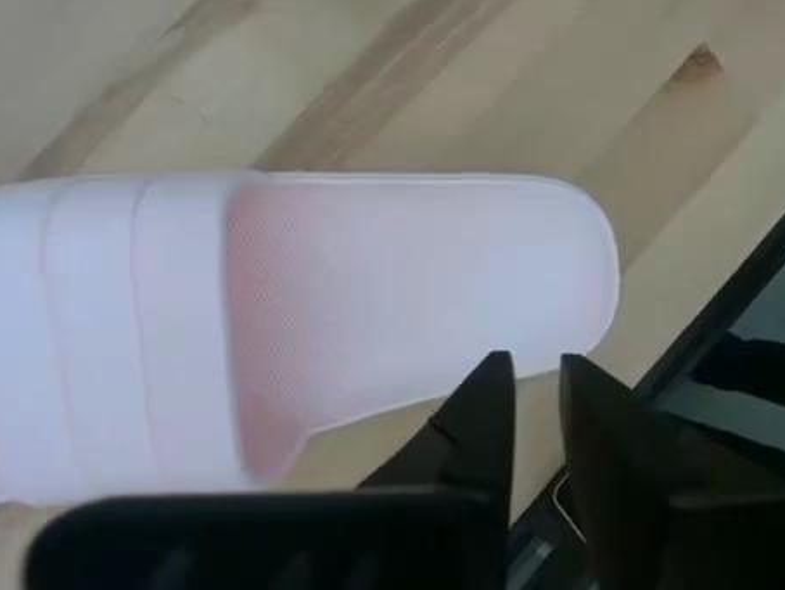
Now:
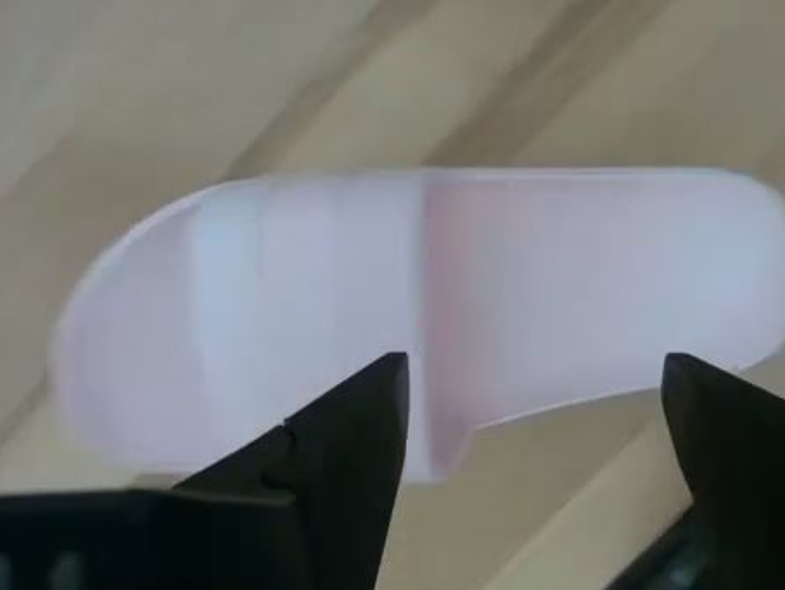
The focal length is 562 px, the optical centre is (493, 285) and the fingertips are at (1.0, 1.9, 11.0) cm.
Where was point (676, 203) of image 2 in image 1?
[502, 206]
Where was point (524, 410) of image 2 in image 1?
[365, 412]
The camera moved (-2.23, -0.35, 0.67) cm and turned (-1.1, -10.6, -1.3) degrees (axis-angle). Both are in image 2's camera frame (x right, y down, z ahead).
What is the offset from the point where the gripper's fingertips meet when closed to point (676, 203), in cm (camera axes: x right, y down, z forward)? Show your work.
Same point in image 1: (502, 206)
Lens distortion: small
Without the rotation = (502, 206) rotated by (1.1, 10.6, 1.3) degrees = (610, 195)
Disparity in x = 610 - 676 = -66 px
Pixels from centre = 610 - 493 = 117 px
Depth = (focal length * move right - pixels from centre * move ahead) / disparity = (562 * (-2.23) - 117 * 0.67) / (-66) = (-1253.26 - 78.39) / (-66) = -1331.65 / (-66) = 20.2 cm
Right of the camera = (x - centre x) * depth / focal length = (676 - 493) * 20.2 / 562 = 6.6 cm
Down from the camera = (y - centre y) * depth / focal length = (203 - 285) * 20.2 / 562 = -2.9 cm
Offset = (right, down, depth) - fingertips = (6.6, -2.9, 20.2) - (1.0, 1.9, 11.0) = (5.6, -4.8, 9.2) cm
If I closed now, would that point be between the fingertips? no
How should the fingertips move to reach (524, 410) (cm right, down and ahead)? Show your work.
Same point in image 1: (365, 412)
Lens distortion: small
Without the rotation = (365, 412) rotated by (1.1, 10.6, 1.3) degrees = (469, 396)
Disparity in x = 469 - 524 = -55 px
Pixels from centre = 469 - 493 = -24 px
Depth = (focal length * move right - pixels from centre * move ahead) / disparity = (562 * (-2.23) - (-24) * 0.67) / (-55) = (-1253.26 - (-16.08)) / (-55) = -1237.18 / (-55) = 22.5 cm
Right of the camera = (x - centre x) * depth / focal length = (524 - 493) * 22.5 / 562 = 1.2 cm
Down from the camera = (y - centre y) * depth / focal length = (410 - 285) * 22.5 / 562 = 5.0 cm
Offset = (right, down, depth) - fingertips = (1.2, 5.0, 22.5) - (1.0, 1.9, 11.0) = (0.2, 3.1, 11.5) cm
If I closed now, would that point be between the fingertips? no
